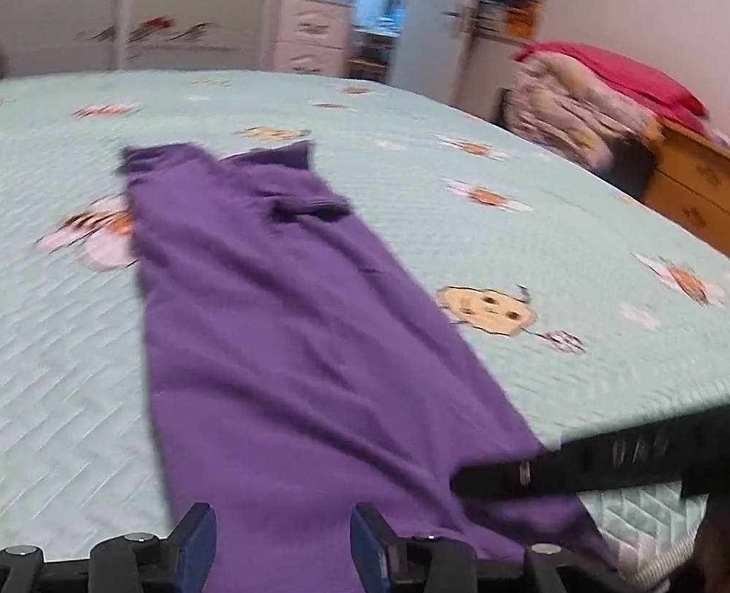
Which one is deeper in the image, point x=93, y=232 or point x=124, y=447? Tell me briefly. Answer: Point x=93, y=232.
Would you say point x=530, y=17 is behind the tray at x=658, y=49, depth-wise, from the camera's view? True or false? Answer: I'd need a view that shows the tray, and this one doesn't.
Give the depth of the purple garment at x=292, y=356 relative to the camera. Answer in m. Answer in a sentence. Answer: It's 0.327 meters away.
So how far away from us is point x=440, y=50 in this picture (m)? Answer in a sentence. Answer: The depth is 2.845 meters.
